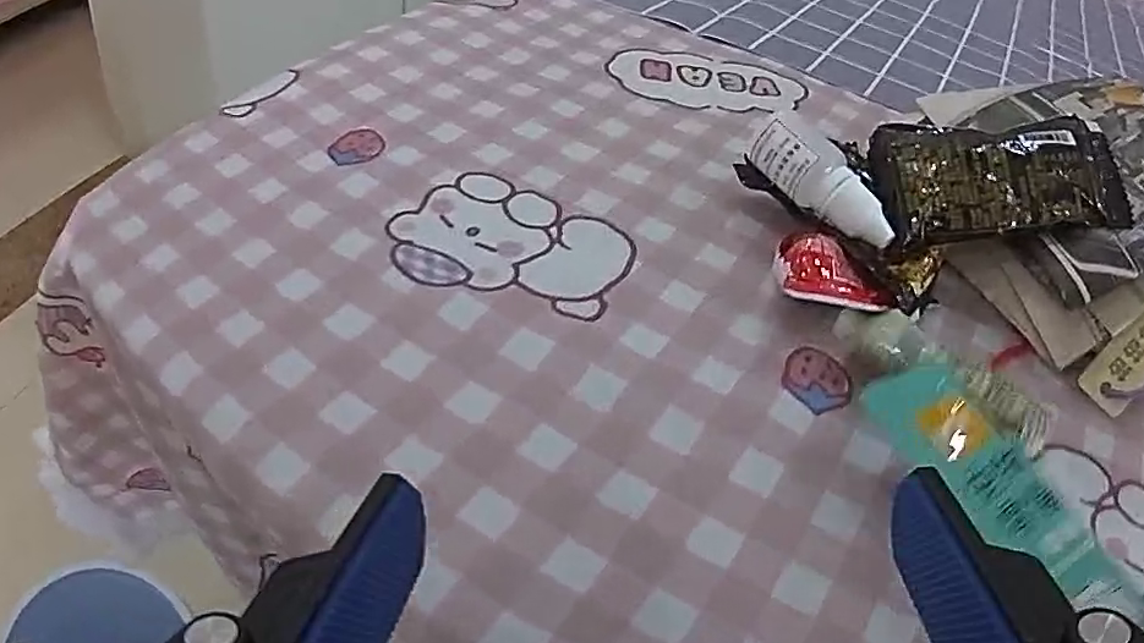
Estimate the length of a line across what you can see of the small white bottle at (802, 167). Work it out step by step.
Real span ≈ 6.0 cm
Endpoints: (752, 134), (891, 226)
Span in pixels = √((891 − 752)² + (226 − 134)²) = 167 px
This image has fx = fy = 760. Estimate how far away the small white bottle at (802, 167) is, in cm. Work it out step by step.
Distance from the camera = focal length × real span ÷ span in pixels = 760 × 6.0 ÷ 167 = 27.3 cm
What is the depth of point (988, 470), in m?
0.174
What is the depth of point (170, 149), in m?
0.253
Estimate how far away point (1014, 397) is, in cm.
20.1
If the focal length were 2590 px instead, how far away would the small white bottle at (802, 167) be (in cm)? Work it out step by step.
Distance from the camera = focal length × real span ÷ span in pixels = 2590 × 6.0 ÷ 167 = 93.1 cm
